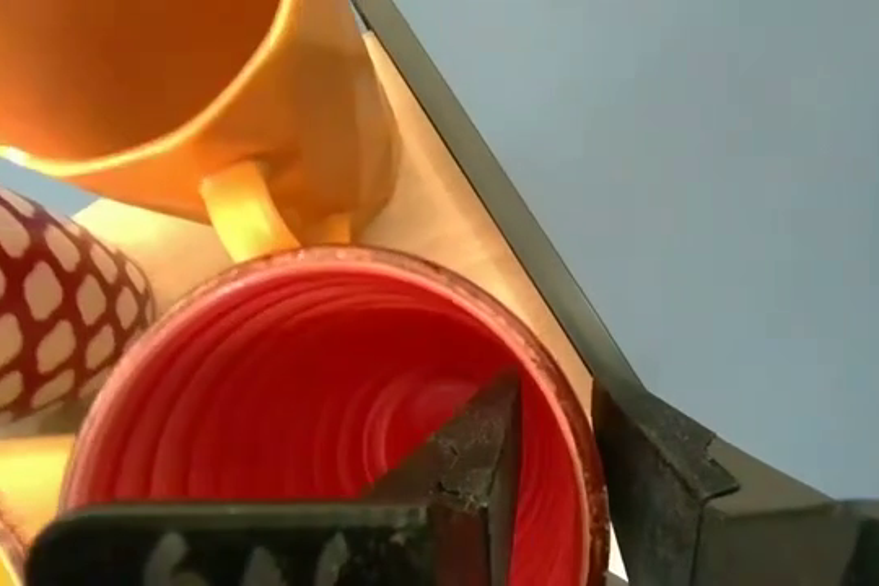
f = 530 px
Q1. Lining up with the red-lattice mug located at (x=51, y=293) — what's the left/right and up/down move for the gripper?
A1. 13.9 centimeters to the left, 0.7 centimeters up.

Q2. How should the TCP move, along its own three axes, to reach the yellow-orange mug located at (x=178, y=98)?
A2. 11.2 centimeters to the left, 5.8 centimeters up, 7.5 centimeters forward.

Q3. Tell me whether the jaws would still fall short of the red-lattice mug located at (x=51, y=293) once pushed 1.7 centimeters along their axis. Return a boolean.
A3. True

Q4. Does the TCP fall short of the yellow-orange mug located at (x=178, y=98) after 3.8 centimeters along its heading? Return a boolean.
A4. True

